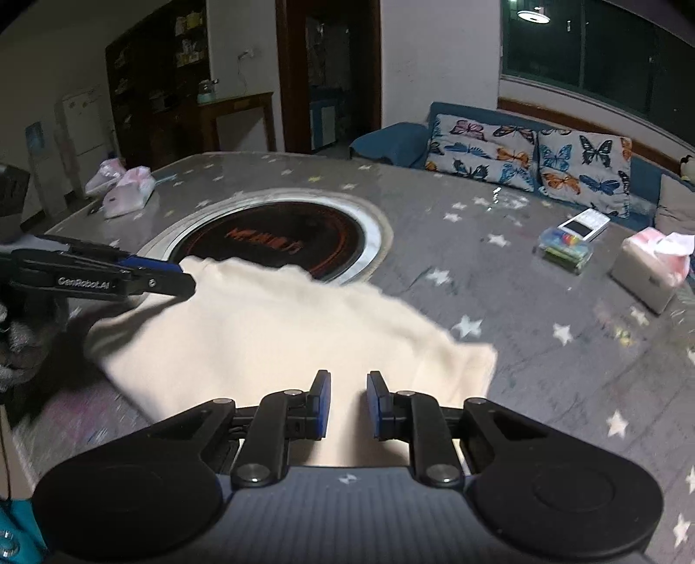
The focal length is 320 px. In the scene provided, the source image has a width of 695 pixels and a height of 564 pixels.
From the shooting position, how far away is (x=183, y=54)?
2.33 m

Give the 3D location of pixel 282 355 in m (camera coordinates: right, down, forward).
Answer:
(-0.040, 0.034, 0.195)

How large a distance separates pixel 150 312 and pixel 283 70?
2612 millimetres

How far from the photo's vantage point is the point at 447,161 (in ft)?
5.12

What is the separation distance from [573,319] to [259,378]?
26.7 cm

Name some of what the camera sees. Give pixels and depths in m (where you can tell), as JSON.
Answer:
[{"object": "white tissue box", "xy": [647, 273]}, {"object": "blue sofa", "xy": [391, 139], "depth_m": 1.395}, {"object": "flat white box", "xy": [584, 226], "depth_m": 0.368}, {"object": "round black heater plate", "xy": [278, 239], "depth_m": 0.369}, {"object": "cream garment", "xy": [278, 330], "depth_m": 0.211}, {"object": "dark window", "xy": [600, 57]}]

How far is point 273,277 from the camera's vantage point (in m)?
0.26

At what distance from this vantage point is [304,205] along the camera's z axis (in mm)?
443

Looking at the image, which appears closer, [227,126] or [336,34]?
[227,126]

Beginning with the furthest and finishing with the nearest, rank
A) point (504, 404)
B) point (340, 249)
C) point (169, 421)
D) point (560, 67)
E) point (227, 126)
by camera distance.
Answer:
point (227, 126) > point (560, 67) > point (340, 249) > point (504, 404) > point (169, 421)

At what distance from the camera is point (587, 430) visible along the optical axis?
0.16m

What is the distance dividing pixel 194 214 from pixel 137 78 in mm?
4236

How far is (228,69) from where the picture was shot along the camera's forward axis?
2.17 meters

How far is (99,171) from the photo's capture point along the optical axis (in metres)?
0.50

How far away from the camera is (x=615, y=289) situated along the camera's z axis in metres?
0.27

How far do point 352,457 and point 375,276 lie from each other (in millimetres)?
187

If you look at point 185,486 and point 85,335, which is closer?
point 185,486

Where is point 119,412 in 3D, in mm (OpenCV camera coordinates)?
(-164, 81, 179)
